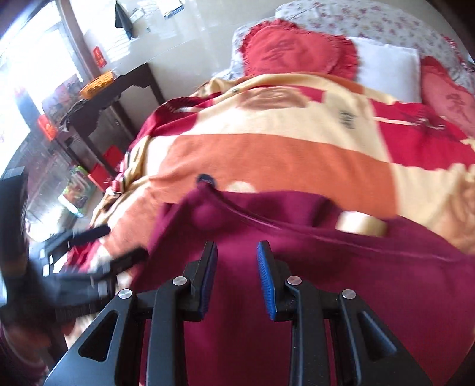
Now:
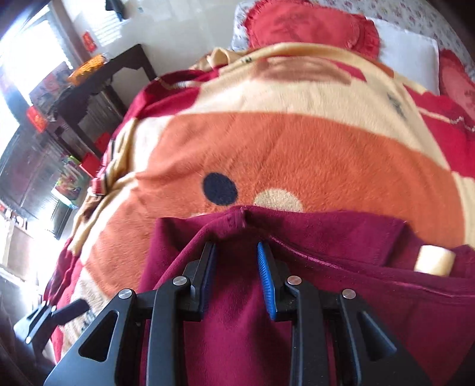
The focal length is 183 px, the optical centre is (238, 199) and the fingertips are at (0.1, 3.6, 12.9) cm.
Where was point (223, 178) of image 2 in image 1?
[208, 177]
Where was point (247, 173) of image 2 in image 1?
[223, 173]
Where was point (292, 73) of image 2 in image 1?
[263, 102]
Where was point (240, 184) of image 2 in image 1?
[219, 180]
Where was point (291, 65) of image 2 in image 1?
[264, 95]
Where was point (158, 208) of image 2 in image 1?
[165, 199]
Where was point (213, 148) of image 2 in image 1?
[203, 158]
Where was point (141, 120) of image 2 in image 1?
[153, 138]
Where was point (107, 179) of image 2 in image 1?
[124, 181]
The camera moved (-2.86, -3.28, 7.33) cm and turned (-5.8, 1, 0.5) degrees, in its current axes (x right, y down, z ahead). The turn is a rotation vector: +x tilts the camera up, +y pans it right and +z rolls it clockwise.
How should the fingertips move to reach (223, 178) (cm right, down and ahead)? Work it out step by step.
In image 1: (208, 177)
Lens distortion: small
Without the rotation = (208, 177) rotated by (5.8, -1, -0.5) degrees = (204, 158)
Parallax in y = 158 - 178 = -20 px
Pixels from centre = 158 - 199 = -41 px
Depth = (focal length * move down - pixels from centre * move ahead) / parallax = (183 * (-3.28) - (-41) * 7.33) / (-20) = (-600.24 - (-300.53)) / (-20) = -299.71 / (-20) = 15.0 cm
Right of the camera = (x - centre x) * depth / focal length = (223 - 238) * 15.0 / 183 = -1.2 cm
Down from the camera = (y - centre y) * depth / focal length = (178 - 199) * 15.0 / 183 = -1.7 cm
Offset = (right, down, depth) - fingertips = (-1.2, -1.7, 15.0) - (0.1, 3.6, 12.9) = (-1.3, -5.3, 2.1) cm
Would the fingertips close on that exact spot? no
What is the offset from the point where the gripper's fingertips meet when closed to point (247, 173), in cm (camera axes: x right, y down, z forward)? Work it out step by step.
In image 1: (223, 173)
Lens distortion: small
Without the rotation = (223, 173) rotated by (5.8, -1, -0.5) degrees = (219, 154)
Parallax in x = 219 - 247 = -28 px
Pixels from centre = 219 - 238 = -19 px
Depth = (focal length * move right - pixels from centre * move ahead) / parallax = (183 * (-2.86) - (-19) * 7.33) / (-28) = (-523.38 - (-139.27)) / (-28) = -384.11 / (-28) = 13.7 cm
Right of the camera = (x - centre x) * depth / focal length = (247 - 238) * 13.7 / 183 = 0.7 cm
Down from the camera = (y - centre y) * depth / focal length = (173 - 199) * 13.7 / 183 = -1.9 cm
Offset = (right, down, depth) - fingertips = (0.7, -1.9, 13.7) - (0.1, 3.6, 12.9) = (0.6, -5.5, 0.8) cm
Would the fingertips close on that exact spot? no
